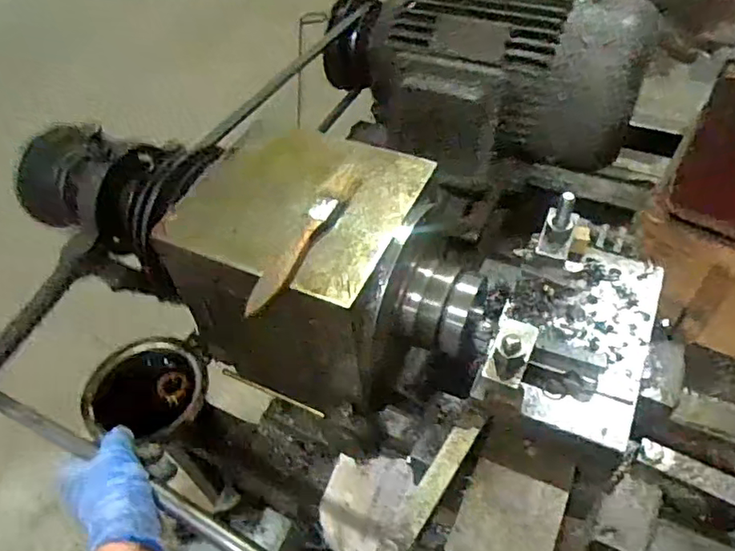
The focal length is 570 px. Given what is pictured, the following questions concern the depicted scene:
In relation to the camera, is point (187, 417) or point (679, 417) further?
point (187, 417)

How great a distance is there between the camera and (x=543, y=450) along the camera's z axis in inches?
17.73

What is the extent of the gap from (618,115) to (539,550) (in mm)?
436

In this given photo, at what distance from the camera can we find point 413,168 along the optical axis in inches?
17.84

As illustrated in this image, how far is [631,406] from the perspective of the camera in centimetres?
42.2

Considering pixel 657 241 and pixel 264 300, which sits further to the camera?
pixel 657 241

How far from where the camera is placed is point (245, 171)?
47.6cm

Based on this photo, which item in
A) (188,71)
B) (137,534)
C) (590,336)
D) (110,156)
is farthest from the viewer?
(188,71)

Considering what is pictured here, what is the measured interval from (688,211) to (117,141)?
551 mm

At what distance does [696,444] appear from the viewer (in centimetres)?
50.8

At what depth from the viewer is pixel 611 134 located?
0.62 meters

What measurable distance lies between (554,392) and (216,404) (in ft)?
1.26

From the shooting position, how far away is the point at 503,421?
0.45 metres

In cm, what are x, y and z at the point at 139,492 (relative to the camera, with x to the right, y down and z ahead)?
(-17.6, 16.8, 43.9)

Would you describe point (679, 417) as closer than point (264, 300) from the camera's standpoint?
No

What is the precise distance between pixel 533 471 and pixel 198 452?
0.39 meters

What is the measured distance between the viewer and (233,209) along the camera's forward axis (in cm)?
44.6

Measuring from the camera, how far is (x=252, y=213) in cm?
44.6

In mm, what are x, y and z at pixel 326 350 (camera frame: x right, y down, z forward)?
(-41, 75, 574)

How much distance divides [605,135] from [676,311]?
214 millimetres

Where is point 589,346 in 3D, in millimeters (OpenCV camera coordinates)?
(175, 56, 457)

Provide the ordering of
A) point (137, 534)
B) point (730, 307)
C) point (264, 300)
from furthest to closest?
point (730, 307) → point (137, 534) → point (264, 300)

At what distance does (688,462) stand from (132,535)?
1.373ft
